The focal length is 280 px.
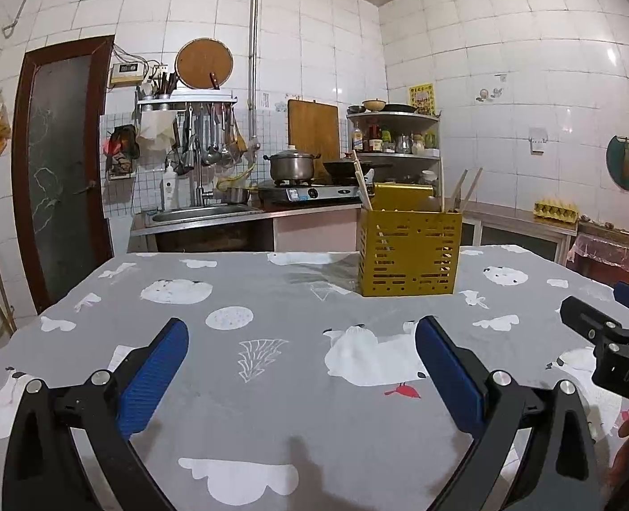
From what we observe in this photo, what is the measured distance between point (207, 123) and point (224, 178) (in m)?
0.35

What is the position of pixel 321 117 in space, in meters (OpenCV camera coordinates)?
(0.059, -1.002, 1.833)

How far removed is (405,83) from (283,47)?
112.1 centimetres

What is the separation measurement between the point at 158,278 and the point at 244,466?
0.38 m

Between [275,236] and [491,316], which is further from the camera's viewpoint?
[275,236]

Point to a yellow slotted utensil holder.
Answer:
(410, 254)

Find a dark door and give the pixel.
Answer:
[62, 168]

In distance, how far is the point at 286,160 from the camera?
1.40 metres

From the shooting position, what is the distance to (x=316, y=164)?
190.1 cm

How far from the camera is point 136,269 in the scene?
46.0 cm

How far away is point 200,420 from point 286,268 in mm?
347

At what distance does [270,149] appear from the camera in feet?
5.56

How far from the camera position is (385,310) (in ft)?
1.19

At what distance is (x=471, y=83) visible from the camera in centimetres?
152.1

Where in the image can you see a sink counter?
[201, 217]

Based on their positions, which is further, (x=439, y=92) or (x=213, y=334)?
(x=439, y=92)

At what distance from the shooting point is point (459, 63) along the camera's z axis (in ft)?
5.04

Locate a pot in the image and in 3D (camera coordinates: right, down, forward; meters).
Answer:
(291, 165), at (-0.117, -0.472, 1.404)

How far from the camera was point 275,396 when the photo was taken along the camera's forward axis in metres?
0.21

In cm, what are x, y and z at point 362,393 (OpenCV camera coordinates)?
(4.2, 12.0, 21.8)

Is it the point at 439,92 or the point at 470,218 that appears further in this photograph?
the point at 439,92
